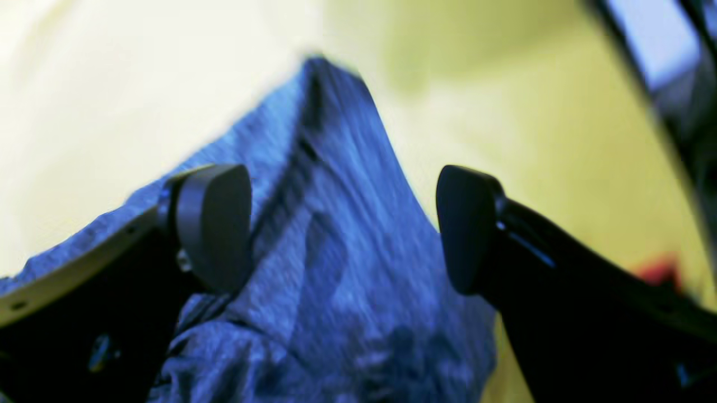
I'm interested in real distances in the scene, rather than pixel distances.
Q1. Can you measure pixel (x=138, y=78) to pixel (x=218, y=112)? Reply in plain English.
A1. Measured in 3D, the distance from pixel (x=138, y=78) to pixel (x=218, y=112) is 59 mm.

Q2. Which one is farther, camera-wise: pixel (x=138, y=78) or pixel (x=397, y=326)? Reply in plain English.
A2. Comparing pixel (x=397, y=326) and pixel (x=138, y=78), the more distant object is pixel (x=138, y=78).

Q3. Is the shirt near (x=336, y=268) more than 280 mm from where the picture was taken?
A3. No

